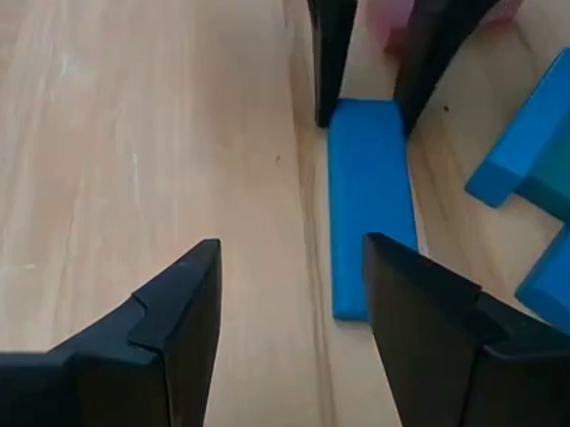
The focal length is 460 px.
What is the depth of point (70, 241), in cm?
17.7
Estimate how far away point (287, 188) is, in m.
0.188
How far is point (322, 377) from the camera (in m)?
0.151
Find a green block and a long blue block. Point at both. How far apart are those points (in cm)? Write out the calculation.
Green block: pixel (563, 181), depth ≈ 17.1 cm
Long blue block: pixel (513, 156), depth ≈ 16.9 cm
Difference across the image ≈ 2.3 cm
Depth difference = 17.1 - 16.9 = 0.2 cm
Straight-line distance = sqrt(difference across the image^2 + depth difference^2) = sqrt(2.3^2 + 0.2^2) = 2.3 cm
